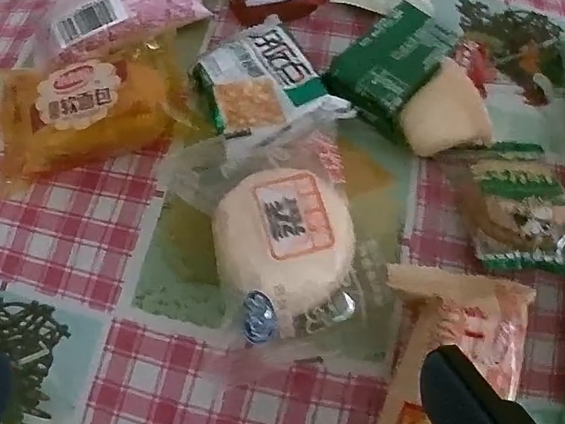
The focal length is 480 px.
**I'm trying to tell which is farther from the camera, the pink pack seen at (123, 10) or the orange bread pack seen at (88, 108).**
The pink pack.

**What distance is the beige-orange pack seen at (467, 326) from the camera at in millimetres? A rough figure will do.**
Roughly 149 mm.

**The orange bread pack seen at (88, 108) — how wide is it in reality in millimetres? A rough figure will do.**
Roughly 48 mm.

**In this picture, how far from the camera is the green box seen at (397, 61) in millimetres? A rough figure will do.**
Roughly 217 mm.

